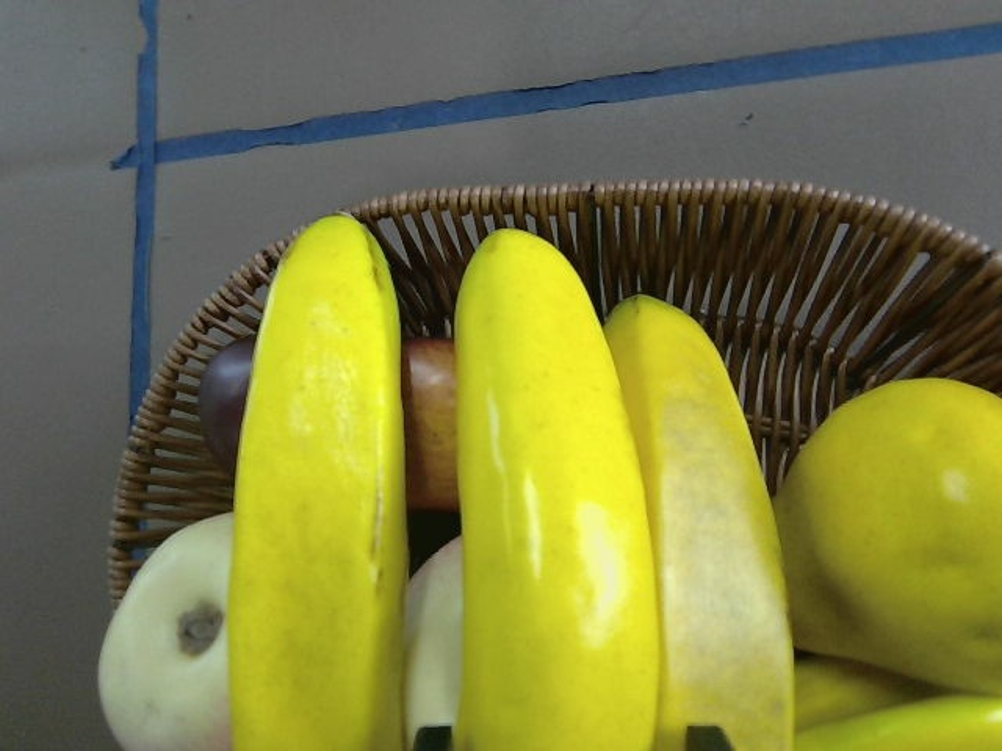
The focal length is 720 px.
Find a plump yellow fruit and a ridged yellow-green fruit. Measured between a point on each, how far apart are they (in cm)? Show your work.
Plump yellow fruit: at (888, 501), depth ≈ 15.3 cm
Ridged yellow-green fruit: at (318, 582), depth ≈ 14.6 cm
Offset in the image plane ≈ 11.9 cm
Depth offset = 15.3 - 14.6 = 0.7 cm
Distance = √(offset in the image plane² + depth offset²) = √(11.9² + 0.7²) = 11.9 cm
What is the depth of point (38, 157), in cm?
32.4
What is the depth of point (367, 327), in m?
0.166
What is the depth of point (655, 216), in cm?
21.6
